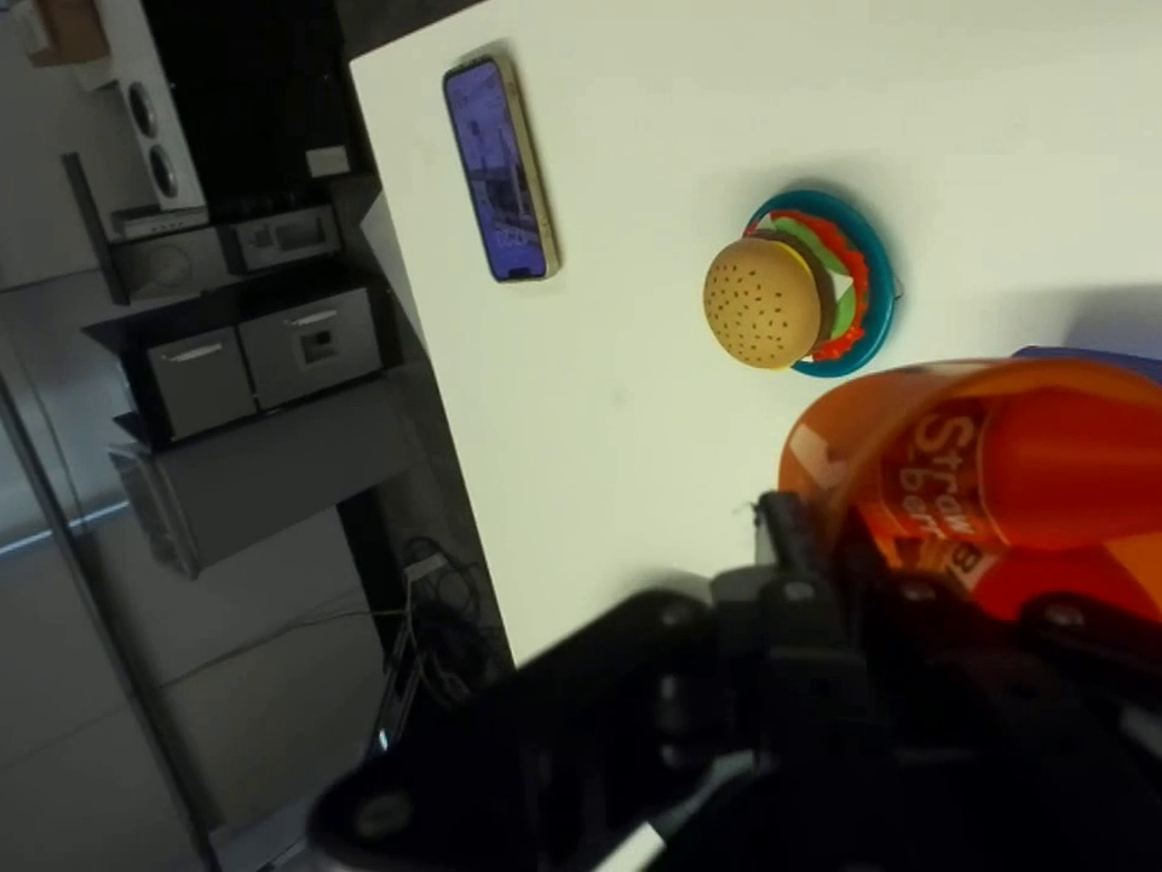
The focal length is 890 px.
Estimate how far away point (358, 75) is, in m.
0.718
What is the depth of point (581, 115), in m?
0.547
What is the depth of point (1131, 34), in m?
0.327
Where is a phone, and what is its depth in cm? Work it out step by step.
Location: (485, 113)
Edges: (473, 60), (526, 280)
Span in the image = √((526 - 473)² + (280 - 60)²) = 226 px
Real span ≈ 14.6 cm
Distance from the camera = focal length · real span / span in the image = 890 · 14.6 / 226 = 57.5 cm
